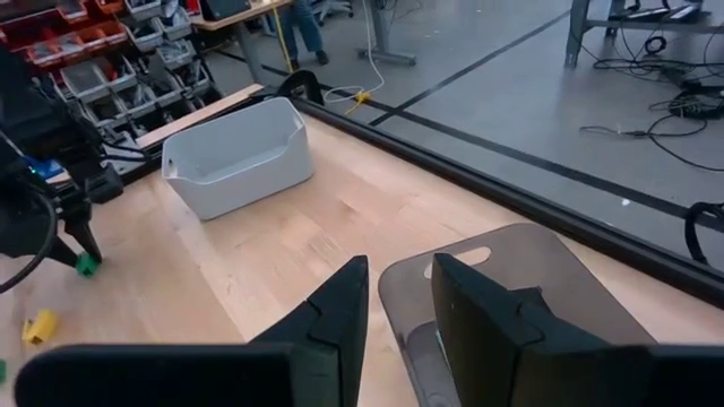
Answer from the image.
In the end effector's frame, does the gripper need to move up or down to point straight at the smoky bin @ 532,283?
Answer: Down
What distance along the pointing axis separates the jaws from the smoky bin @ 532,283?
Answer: Approximately 15.6 cm
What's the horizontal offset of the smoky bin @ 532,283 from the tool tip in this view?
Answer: 12.3 cm to the right
